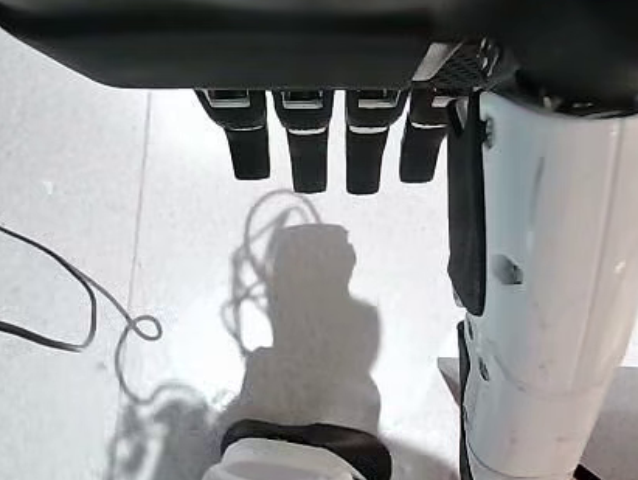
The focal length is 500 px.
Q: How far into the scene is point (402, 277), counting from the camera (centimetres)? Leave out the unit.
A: 59.9
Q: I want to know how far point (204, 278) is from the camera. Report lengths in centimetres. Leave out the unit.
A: 59.2
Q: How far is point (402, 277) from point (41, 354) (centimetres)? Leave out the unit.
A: 41.5
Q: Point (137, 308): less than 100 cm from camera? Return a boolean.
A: True
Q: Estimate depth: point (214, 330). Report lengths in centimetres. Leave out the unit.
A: 58.4
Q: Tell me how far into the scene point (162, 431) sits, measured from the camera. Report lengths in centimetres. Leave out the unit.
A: 56.6
